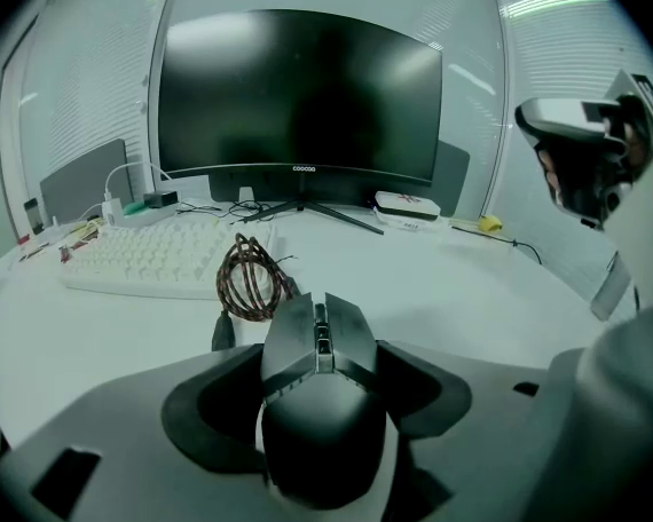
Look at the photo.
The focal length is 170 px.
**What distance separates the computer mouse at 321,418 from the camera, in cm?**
6.6

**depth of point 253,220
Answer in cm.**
34.0

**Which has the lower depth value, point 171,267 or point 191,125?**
point 171,267

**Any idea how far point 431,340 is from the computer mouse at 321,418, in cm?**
13.7

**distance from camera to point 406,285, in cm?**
21.9

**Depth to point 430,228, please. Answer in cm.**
38.3

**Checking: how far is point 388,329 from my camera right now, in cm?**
16.0

